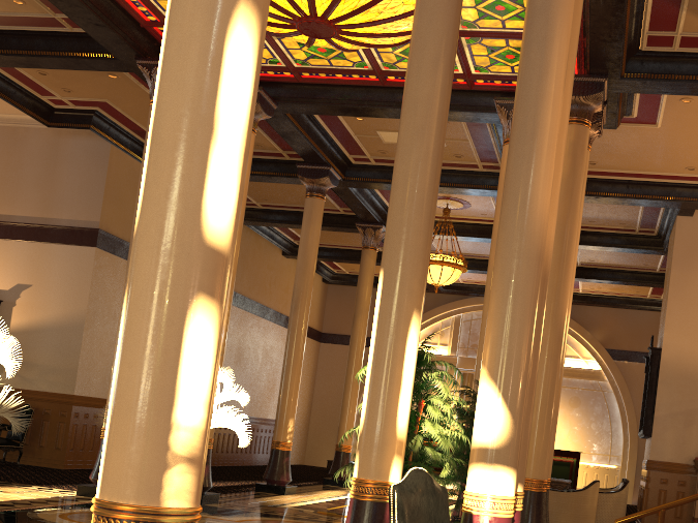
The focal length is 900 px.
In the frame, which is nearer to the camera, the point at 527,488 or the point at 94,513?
the point at 94,513

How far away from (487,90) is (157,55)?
15.0ft

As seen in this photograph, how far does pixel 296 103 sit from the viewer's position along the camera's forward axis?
1376cm

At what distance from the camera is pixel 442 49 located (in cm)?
679

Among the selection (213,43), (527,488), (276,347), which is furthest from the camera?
(276,347)

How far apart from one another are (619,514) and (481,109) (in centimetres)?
741

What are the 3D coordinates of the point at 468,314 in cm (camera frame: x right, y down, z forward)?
(384, 167, 2840)

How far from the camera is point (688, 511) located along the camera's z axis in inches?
601

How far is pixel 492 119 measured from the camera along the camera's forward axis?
1317 cm

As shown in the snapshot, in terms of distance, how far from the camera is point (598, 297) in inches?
1053

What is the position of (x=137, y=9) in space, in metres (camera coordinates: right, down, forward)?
(-2.65, -3.09, 12.18)

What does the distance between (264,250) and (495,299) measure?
60.6ft

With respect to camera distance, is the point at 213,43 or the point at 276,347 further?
the point at 276,347

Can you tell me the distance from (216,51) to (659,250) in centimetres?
1755

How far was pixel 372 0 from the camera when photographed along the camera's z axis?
32.5 feet

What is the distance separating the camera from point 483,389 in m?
6.18

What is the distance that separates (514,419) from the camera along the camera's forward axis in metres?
6.08

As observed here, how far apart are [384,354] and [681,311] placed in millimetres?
11355

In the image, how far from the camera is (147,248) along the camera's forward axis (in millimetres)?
3166

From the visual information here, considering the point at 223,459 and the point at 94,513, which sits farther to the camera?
the point at 223,459

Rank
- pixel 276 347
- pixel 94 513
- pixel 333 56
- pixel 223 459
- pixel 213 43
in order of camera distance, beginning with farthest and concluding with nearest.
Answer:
pixel 276 347 → pixel 223 459 → pixel 333 56 → pixel 213 43 → pixel 94 513

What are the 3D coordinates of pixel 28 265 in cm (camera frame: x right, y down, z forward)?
(-577, 12, 1715)

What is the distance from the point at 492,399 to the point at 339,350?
23380 mm
